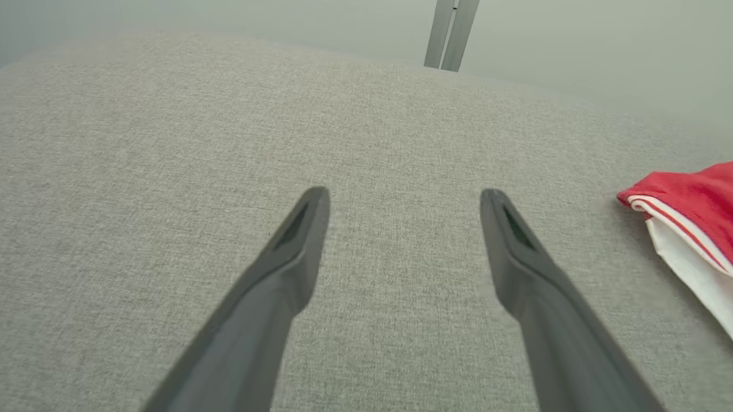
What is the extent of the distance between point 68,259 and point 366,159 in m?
0.178

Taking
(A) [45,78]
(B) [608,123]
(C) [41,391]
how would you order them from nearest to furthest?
(C) [41,391] < (A) [45,78] < (B) [608,123]

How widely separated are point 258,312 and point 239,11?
79.3 centimetres

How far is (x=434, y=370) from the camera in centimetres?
17.4

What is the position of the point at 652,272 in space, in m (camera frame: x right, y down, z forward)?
(0.179, 0.042, 0.220)

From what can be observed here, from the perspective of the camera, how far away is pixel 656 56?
0.709 meters

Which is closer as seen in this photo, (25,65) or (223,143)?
(223,143)

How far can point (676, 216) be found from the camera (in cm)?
21.6

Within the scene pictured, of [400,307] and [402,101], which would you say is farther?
[402,101]

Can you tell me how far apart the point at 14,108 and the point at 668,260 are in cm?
47.0

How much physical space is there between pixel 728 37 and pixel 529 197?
829 millimetres

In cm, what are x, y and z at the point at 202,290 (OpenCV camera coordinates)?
(-7.8, 4.0, 18.9)

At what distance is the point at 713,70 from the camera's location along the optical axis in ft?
2.349

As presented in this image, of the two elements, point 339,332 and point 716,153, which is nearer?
point 339,332

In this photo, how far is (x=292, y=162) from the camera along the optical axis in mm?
259

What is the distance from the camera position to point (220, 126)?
0.280 m

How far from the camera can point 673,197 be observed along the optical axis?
228 mm

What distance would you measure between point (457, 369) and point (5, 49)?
1112 millimetres

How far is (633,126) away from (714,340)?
258 millimetres

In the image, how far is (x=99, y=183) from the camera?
0.231m

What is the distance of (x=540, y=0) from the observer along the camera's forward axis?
65.8cm

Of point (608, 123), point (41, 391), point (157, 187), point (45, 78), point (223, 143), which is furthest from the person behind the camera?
point (608, 123)

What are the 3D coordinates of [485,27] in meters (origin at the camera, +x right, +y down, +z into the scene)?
(0.239, -0.358, 0.700)
